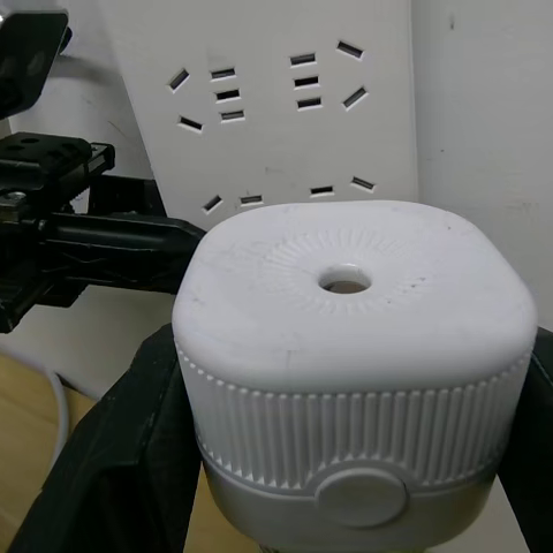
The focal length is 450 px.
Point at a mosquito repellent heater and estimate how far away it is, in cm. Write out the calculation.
Position in the image: (353, 307)
Edges: (183, 377), (527, 377)
Size in the image = 527 - 183 = 344 px
Real size ~ 5.2 cm
Depth = focal length * real size / size in the image = 450 * 5.2 / 344 = 6.8 cm
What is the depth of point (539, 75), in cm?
14.9
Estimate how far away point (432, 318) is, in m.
0.064
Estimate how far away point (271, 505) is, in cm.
6.9
